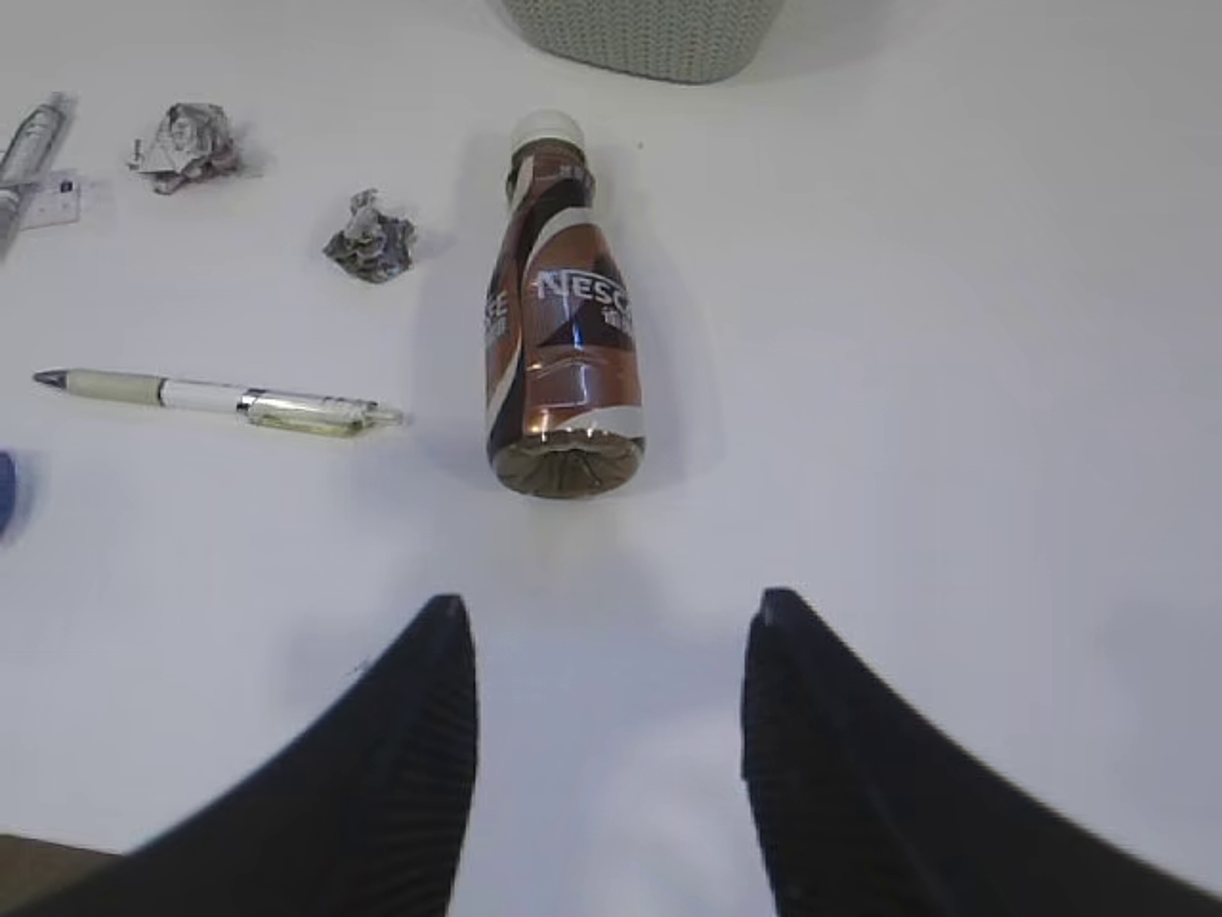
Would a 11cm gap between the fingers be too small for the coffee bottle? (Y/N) N.
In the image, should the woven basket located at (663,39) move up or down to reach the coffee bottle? Down.
